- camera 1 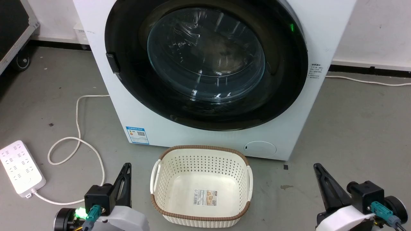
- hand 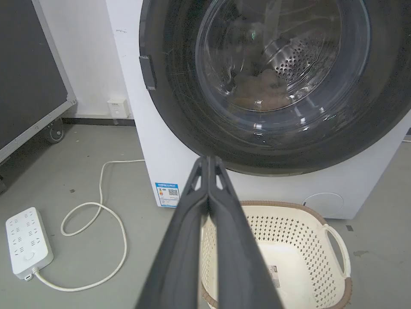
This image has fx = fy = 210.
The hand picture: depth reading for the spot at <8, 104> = 76.9 centimetres
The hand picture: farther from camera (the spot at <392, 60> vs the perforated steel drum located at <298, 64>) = the perforated steel drum located at <298, 64>
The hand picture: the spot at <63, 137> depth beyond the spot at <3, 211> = 38.7 centimetres
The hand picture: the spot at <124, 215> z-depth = 70.9 centimetres
